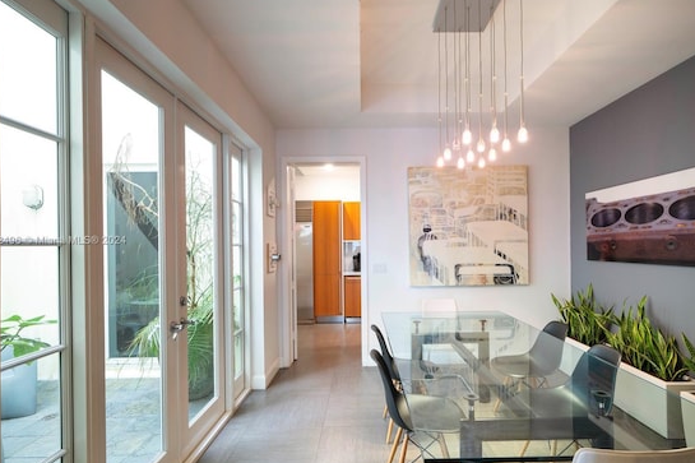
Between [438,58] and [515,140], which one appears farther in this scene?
[515,140]

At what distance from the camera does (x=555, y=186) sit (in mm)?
4327

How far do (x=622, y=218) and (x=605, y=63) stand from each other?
4.47 feet

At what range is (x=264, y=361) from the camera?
12.5ft

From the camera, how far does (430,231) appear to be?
14.2 ft

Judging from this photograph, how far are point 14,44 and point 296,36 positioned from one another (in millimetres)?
1551

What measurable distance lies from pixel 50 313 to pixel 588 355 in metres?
2.64

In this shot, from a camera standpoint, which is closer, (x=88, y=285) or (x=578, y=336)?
(x=88, y=285)

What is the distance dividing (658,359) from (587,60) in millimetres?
2147

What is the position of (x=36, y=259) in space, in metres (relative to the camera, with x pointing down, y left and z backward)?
(0.10, 1.03, -1.39)

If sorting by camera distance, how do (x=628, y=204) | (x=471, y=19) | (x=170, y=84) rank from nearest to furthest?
(x=170, y=84), (x=471, y=19), (x=628, y=204)

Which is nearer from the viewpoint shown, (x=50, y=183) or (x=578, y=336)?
(x=50, y=183)

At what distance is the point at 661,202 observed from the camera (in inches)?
114

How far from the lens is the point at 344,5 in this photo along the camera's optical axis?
2.23m

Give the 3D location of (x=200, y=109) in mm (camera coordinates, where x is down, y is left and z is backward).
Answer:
(-813, 969, -2735)

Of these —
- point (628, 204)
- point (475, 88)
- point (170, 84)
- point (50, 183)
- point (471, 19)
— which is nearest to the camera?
point (50, 183)

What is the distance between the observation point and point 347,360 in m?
4.73

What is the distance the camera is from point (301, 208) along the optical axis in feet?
24.1

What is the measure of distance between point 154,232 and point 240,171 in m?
1.66

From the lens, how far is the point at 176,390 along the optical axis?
2338 millimetres

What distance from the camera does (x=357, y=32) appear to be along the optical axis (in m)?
2.49

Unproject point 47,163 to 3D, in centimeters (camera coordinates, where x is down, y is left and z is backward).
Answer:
(-23, 104, -146)

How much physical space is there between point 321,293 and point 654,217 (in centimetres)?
528
